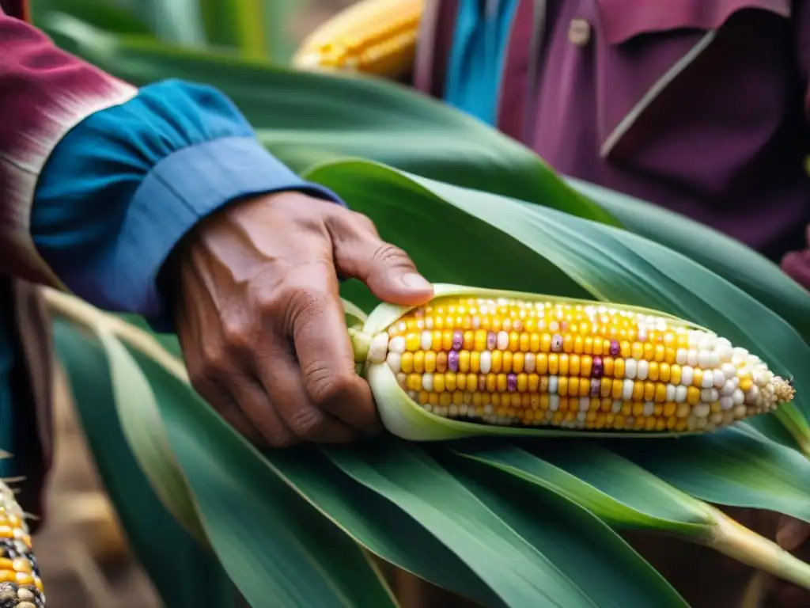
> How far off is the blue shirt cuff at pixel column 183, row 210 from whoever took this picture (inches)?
21.0
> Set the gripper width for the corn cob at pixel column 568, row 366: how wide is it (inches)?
2.0
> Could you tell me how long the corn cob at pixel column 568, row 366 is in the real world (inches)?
6.7
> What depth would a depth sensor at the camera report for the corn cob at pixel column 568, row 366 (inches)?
19.8
